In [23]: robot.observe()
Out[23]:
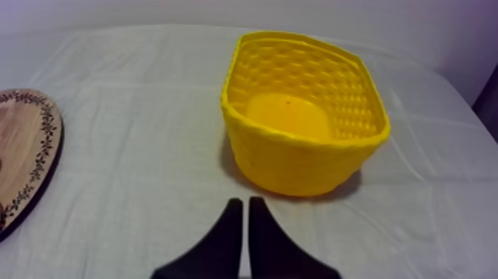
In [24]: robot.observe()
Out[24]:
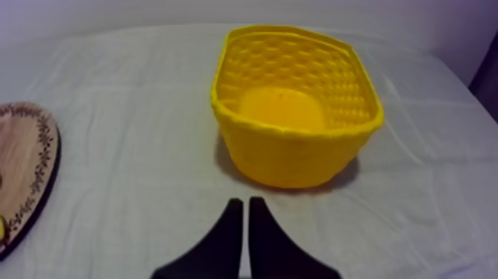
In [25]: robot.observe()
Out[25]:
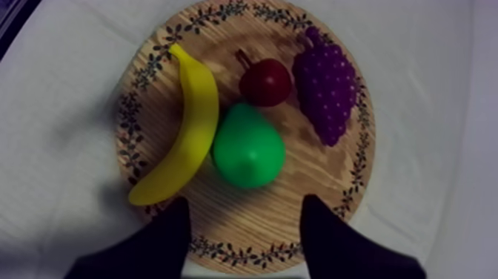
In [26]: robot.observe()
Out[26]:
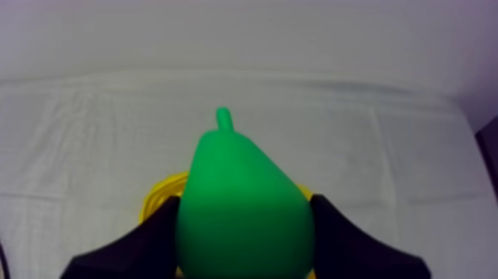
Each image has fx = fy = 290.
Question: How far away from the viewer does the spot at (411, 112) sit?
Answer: roughly 49.1 centimeters

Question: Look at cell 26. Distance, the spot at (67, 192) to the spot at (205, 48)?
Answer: roughly 29.9 centimeters

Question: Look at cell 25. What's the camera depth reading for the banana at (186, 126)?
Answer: roughly 23.9 centimeters

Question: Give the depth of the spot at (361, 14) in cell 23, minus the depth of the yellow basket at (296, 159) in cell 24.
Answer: 33.1 centimeters

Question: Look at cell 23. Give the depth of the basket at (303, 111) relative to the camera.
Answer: roughly 43.9 centimeters

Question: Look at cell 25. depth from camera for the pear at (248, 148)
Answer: roughly 24.1 centimeters

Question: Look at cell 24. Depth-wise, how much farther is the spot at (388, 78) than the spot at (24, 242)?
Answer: roughly 32.2 centimeters

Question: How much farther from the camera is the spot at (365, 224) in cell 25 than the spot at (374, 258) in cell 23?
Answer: 7.6 centimeters

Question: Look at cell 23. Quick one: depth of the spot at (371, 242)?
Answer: roughly 30.0 centimeters

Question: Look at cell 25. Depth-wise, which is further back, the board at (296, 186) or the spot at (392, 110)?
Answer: the spot at (392, 110)

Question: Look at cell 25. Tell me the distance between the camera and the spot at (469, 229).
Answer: roughly 40.1 centimeters

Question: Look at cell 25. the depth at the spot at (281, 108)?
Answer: roughly 31.1 centimeters

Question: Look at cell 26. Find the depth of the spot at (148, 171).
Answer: roughly 36.3 centimeters

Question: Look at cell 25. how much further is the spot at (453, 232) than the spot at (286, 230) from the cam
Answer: roughly 12.1 centimeters

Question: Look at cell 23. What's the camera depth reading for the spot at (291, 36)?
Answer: roughly 39.1 centimeters

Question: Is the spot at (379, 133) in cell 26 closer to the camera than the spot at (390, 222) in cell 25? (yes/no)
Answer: no

